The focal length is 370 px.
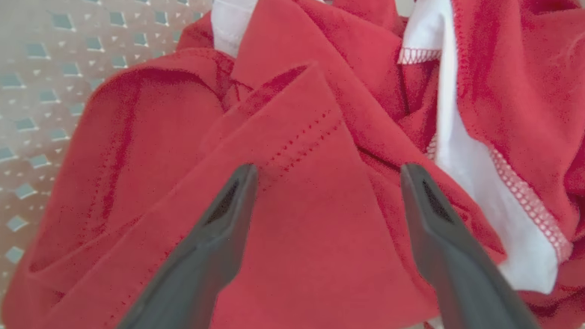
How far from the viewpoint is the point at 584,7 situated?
0.145 m

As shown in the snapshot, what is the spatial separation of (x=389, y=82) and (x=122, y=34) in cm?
10.3

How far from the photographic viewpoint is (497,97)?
0.113 meters

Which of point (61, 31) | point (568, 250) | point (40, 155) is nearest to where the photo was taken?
point (568, 250)

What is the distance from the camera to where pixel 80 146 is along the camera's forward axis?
139mm

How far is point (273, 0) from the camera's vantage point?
12.6 centimetres

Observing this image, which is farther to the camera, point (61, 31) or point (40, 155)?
point (40, 155)

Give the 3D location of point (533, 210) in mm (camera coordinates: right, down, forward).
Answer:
(72, 14, 101)

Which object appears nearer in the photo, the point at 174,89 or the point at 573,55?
the point at 573,55

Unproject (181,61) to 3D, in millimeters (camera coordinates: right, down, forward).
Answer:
(-41, -38, 138)

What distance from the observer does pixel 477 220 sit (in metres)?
0.108

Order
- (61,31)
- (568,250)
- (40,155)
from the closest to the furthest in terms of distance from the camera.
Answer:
1. (568,250)
2. (61,31)
3. (40,155)

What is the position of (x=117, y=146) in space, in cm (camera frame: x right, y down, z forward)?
(-6.5, -0.7, 14.2)

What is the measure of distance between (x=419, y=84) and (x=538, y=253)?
0.070m

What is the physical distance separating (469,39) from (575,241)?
0.080 meters

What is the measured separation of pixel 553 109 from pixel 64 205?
0.552ft

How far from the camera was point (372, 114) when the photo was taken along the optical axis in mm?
114

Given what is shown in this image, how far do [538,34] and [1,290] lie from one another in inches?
8.32

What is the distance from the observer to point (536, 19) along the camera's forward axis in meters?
0.125

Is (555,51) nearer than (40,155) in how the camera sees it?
Yes

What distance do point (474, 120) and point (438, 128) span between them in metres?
0.012

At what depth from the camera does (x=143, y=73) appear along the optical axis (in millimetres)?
140

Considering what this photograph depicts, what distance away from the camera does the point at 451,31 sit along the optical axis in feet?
0.405
